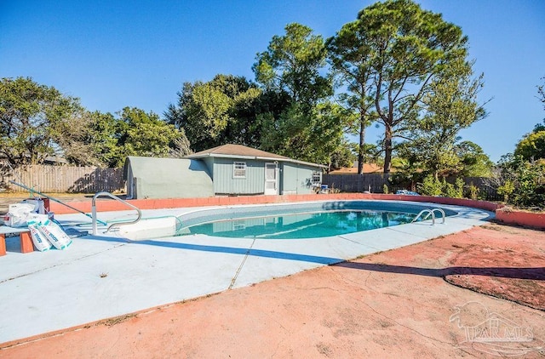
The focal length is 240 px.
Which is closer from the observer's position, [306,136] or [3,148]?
[3,148]

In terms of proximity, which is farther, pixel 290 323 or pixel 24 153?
pixel 24 153

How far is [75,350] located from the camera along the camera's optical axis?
1.99 meters

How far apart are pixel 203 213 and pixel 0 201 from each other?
9.18m

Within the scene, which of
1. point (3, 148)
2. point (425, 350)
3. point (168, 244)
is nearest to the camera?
point (425, 350)

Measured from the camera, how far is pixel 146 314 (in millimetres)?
2490

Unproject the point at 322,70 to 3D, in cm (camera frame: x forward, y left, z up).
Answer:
(2147, -443, 974)

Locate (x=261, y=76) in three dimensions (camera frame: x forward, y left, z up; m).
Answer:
(22.25, 0.98, 9.54)

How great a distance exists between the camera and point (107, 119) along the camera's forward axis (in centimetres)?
2180

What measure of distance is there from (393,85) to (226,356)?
21633mm

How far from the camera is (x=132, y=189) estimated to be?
1248cm

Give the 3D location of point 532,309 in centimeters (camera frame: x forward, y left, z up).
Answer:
(270, -291, -145)

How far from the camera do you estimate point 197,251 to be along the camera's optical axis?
4402 mm

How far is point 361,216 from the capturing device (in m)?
12.0

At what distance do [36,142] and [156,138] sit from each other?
7.16 meters

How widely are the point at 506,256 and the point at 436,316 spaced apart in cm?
328

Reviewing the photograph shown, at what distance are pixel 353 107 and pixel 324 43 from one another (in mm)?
6054

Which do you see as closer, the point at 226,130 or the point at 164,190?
the point at 164,190

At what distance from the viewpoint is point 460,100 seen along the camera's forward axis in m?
16.5

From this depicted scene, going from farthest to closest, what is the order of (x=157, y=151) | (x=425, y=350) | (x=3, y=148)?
1. (x=157, y=151)
2. (x=3, y=148)
3. (x=425, y=350)

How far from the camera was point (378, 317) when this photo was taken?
253 centimetres

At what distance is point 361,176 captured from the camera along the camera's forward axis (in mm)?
20250

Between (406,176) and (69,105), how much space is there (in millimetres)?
23966
